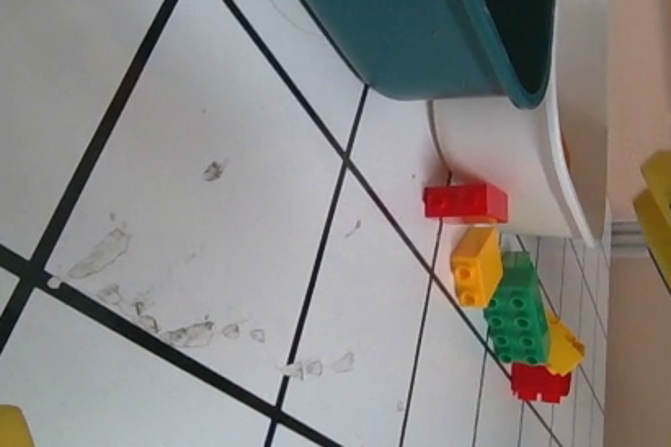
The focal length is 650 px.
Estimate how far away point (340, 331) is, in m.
0.244
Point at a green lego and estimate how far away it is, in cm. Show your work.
Pixel: (518, 330)
Endpoints: (484, 317), (542, 305)
Apparent span = √((542 − 484)² + (317 − 305)²) = 59 px
Real span ≈ 3.5 cm
Distance from the camera = focal length × real span ÷ apparent span = 650 × 3.5 ÷ 59 = 38.6 cm
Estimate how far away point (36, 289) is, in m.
0.135
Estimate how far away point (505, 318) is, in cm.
39.2
